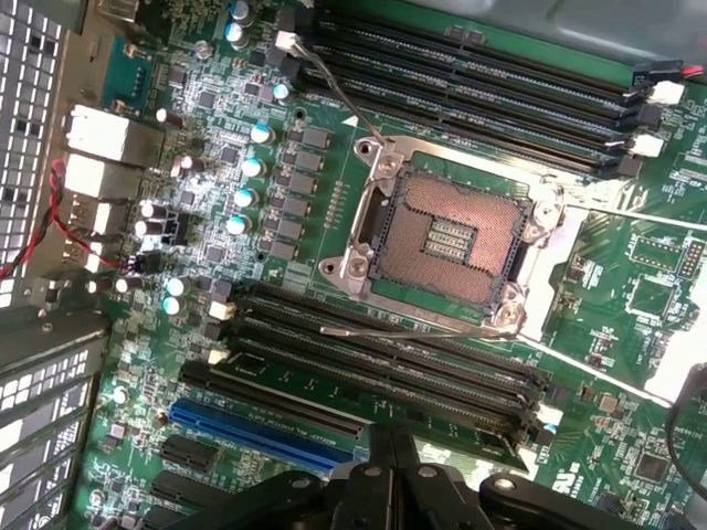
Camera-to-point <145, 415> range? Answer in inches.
8.6
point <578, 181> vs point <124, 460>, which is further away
point <124, 460>
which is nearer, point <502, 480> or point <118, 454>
point <502, 480>
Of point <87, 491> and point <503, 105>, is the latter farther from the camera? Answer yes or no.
no
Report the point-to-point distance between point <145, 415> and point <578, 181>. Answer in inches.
9.2
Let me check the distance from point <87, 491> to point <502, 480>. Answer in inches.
8.9
